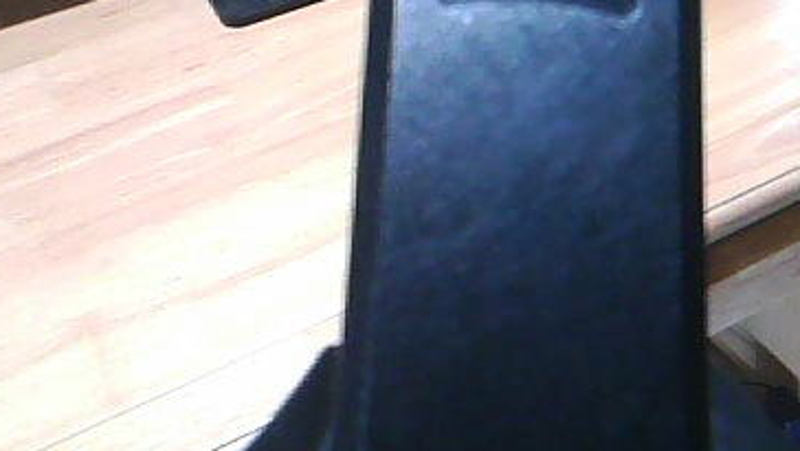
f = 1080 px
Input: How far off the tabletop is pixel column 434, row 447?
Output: It's 297 millimeters up.
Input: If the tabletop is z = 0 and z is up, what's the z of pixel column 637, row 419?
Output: Its height is 296 millimeters.
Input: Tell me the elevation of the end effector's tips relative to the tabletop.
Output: The tips are 271 millimeters up.
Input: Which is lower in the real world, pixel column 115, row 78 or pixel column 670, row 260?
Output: Pixel column 115, row 78 is lower.
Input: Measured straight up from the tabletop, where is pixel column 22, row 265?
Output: It's 0 millimeters up.
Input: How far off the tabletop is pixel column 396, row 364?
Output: It's 301 millimeters up.
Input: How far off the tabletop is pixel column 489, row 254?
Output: It's 305 millimeters up.
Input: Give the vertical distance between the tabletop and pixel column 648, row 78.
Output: Its height is 312 millimeters.
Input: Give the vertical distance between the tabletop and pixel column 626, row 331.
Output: Its height is 300 millimeters.
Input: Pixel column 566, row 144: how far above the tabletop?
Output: Its height is 309 millimeters.
